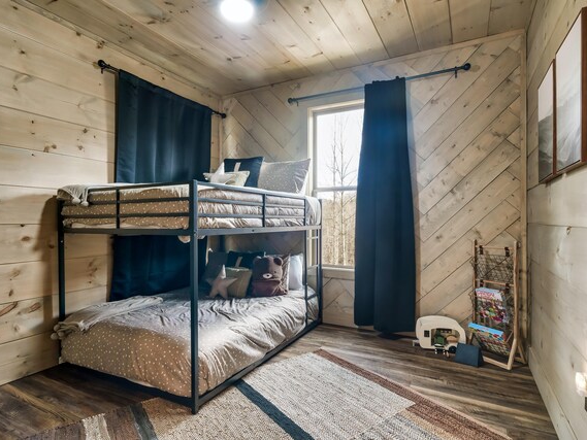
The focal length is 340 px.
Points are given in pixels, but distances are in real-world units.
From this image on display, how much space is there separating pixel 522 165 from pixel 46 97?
335cm

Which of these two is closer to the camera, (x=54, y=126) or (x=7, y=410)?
(x=7, y=410)

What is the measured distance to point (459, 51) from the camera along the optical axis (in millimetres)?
2704

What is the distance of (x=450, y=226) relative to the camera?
2744 mm

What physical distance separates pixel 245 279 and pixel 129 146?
4.70 feet

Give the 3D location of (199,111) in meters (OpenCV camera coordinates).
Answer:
(-0.95, -1.09, 3.41)

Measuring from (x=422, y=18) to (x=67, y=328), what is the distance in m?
3.14

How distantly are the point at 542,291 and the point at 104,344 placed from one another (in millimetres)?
2589

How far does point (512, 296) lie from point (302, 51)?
2.50 m

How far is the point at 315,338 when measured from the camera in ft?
9.32

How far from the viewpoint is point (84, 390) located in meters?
2.00

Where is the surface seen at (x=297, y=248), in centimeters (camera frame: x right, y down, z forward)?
(4, 29, 337)

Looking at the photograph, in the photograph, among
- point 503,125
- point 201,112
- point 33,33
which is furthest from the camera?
point 201,112

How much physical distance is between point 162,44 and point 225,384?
2.51m

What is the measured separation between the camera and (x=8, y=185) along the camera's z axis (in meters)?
2.04

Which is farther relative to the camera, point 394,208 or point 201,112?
point 201,112

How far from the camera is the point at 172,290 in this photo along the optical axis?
307 cm

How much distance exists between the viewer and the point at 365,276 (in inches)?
116

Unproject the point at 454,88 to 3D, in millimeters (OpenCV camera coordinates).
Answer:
(1294, -1061, 2723)

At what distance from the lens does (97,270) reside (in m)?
2.55

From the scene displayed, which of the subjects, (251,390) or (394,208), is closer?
(251,390)

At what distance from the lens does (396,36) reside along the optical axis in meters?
2.56

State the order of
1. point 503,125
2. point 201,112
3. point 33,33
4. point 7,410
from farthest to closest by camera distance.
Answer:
point 201,112 > point 503,125 > point 33,33 > point 7,410
